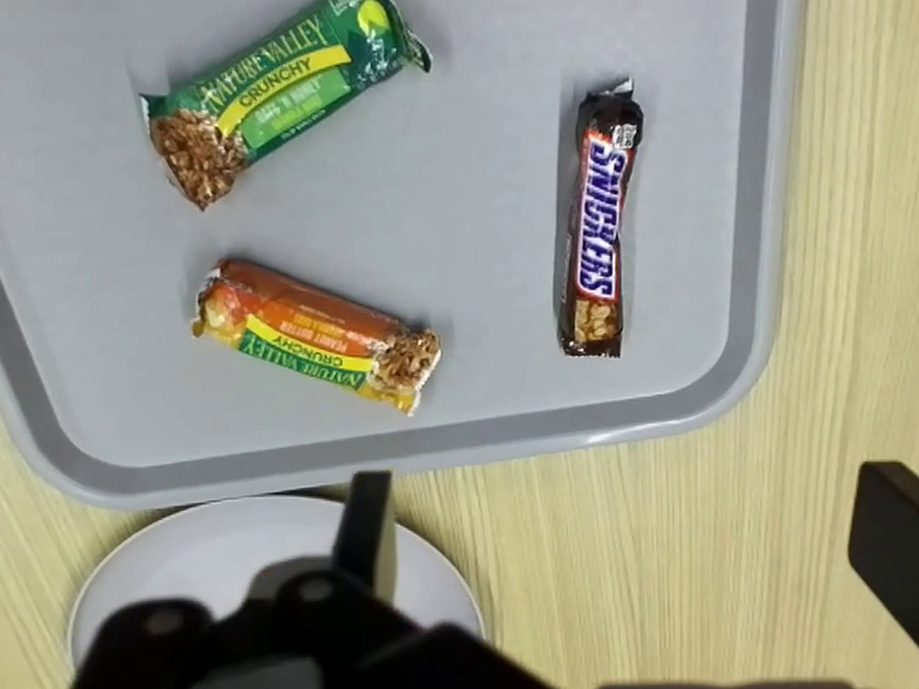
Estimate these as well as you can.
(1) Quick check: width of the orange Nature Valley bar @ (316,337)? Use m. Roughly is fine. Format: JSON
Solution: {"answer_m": 0.04}
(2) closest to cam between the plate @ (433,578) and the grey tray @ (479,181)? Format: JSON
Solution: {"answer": "grey tray"}
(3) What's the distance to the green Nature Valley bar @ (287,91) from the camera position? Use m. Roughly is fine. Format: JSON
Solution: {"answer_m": 0.37}
